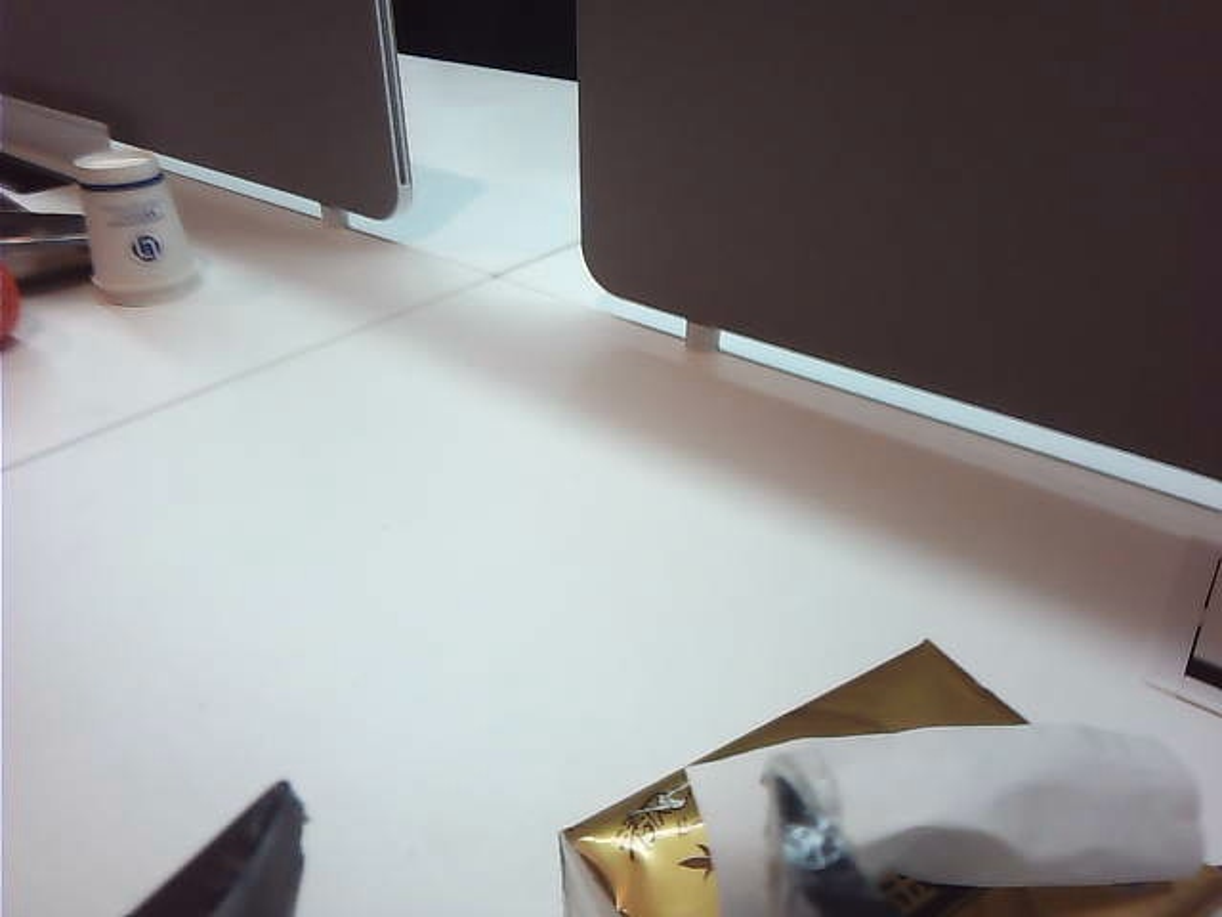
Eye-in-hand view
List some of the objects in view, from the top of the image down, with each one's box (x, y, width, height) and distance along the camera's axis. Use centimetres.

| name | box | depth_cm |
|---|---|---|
| dark desk divider | [579, 0, 643, 480] | 42.0 |
| white paper cup | [74, 151, 123, 153] | 63.1 |
| red round object | [0, 266, 19, 74] | 57.7 |
| gold box | [561, 642, 661, 275] | 20.9 |

